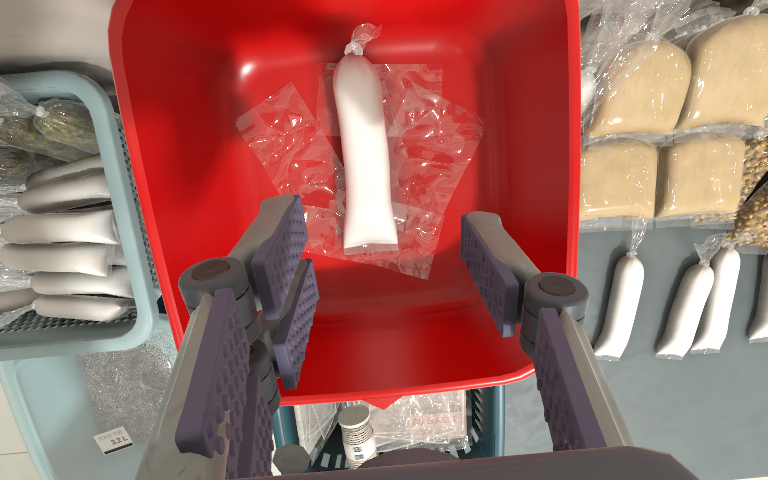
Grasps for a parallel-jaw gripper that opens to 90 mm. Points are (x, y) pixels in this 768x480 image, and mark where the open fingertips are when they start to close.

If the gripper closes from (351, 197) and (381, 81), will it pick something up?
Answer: No

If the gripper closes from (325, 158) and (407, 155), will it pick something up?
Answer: Yes

